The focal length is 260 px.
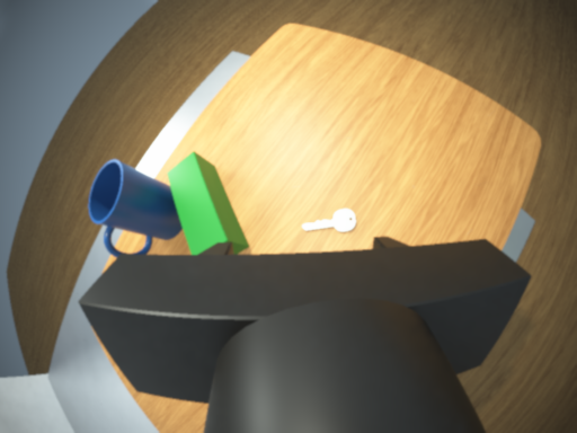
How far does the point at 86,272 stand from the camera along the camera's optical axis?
396mm

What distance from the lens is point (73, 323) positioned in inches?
15.29

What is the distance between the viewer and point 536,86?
85.5cm

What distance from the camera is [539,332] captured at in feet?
2.174

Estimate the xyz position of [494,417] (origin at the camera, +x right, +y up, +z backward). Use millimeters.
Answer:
(937, -916, -628)

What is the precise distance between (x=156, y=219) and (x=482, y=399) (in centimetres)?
135.3

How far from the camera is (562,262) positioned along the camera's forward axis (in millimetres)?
682

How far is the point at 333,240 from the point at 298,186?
7.4cm

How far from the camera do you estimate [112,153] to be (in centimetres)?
181.7

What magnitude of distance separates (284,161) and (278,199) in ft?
0.153

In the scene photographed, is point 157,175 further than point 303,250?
Yes

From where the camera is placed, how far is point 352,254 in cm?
9.0

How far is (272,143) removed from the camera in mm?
313

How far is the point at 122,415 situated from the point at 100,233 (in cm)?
35.3

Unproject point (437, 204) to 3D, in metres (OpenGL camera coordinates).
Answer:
(0.155, 0.012, -0.235)

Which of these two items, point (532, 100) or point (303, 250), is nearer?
point (303, 250)

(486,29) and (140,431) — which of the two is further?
(486,29)
